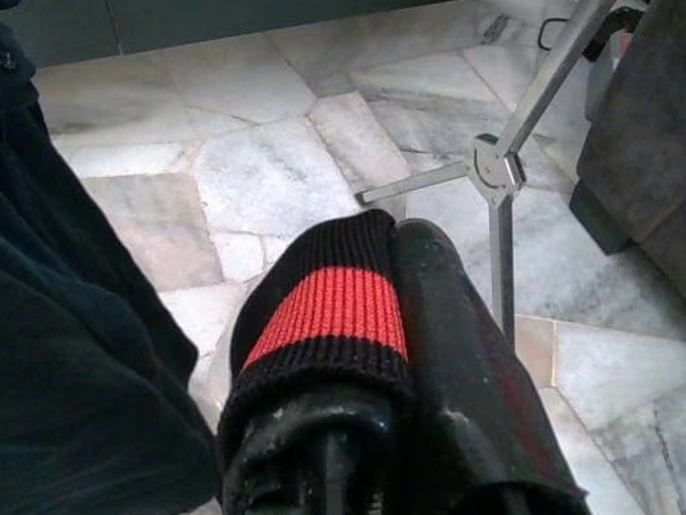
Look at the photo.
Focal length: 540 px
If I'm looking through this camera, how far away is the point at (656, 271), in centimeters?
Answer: roughly 95.5 centimetres
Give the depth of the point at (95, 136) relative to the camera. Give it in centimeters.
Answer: roughly 101.0 centimetres
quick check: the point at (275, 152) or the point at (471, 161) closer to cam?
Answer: the point at (471, 161)
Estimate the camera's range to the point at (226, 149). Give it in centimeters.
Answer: roughly 101.7 centimetres
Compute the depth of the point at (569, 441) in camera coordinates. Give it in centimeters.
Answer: roughly 77.9 centimetres
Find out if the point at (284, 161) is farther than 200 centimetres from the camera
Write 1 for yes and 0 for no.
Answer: 0
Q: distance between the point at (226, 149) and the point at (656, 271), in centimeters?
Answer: roughly 81.1 centimetres
